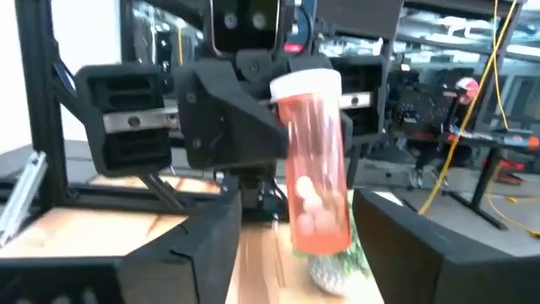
<question>In the wrist camera's image, what's the vertical gap between the bottle at [316, 178] and the gripper's pointing direction? (Unit: millimeters)</question>
<answer>Up by 11 mm</answer>
